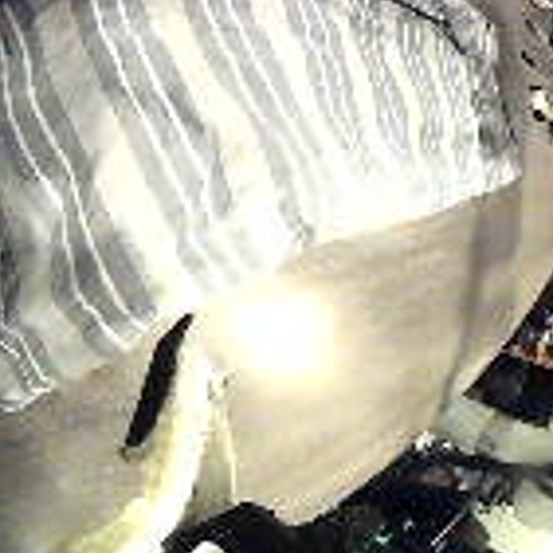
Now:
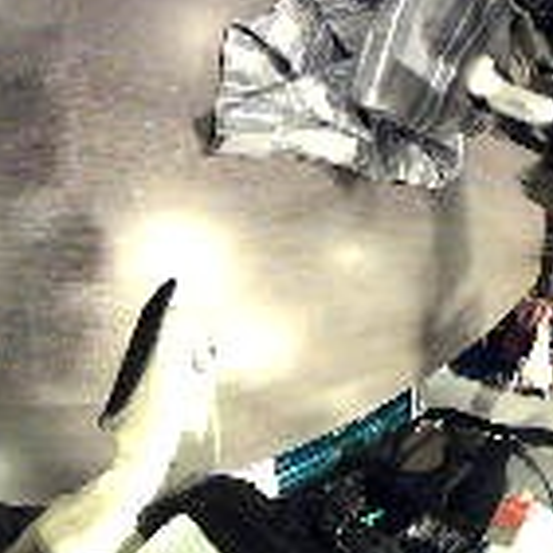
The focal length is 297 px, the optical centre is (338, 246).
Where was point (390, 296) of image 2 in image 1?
[346, 405]
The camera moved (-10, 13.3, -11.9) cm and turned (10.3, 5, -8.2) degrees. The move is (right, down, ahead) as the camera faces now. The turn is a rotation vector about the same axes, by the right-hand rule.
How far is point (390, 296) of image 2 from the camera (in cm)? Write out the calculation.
In image 1: (346, 405)
Lens distortion: too large to triangulate
Depth by eye ≈ 34.7 cm
